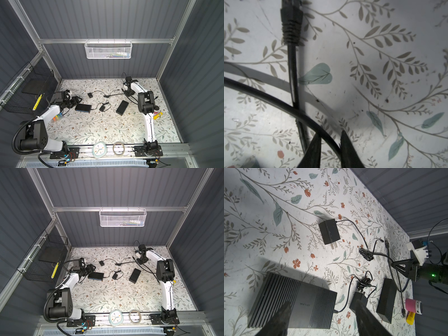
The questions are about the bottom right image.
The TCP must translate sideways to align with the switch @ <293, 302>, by 4.7 cm to the left.
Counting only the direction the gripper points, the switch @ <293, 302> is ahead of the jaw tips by 4.2 cm.
